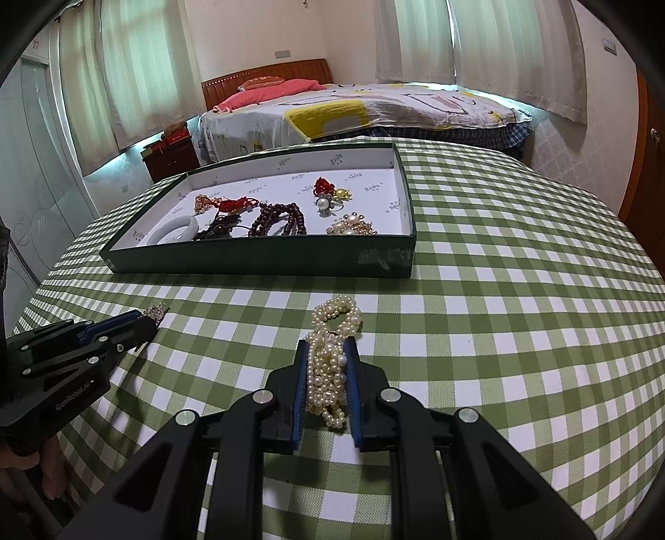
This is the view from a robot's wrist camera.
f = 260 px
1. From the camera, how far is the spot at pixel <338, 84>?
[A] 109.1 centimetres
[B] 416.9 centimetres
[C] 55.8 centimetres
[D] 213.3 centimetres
D
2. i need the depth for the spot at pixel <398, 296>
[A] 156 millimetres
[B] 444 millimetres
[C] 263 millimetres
A
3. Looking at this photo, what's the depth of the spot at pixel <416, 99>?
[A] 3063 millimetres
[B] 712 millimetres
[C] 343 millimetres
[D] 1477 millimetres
B
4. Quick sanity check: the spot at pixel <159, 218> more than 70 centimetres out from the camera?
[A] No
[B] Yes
A
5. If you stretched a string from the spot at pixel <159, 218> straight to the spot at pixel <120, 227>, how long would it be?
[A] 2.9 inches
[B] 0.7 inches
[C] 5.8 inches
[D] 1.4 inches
C
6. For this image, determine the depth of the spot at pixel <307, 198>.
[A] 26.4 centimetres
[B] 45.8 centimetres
A
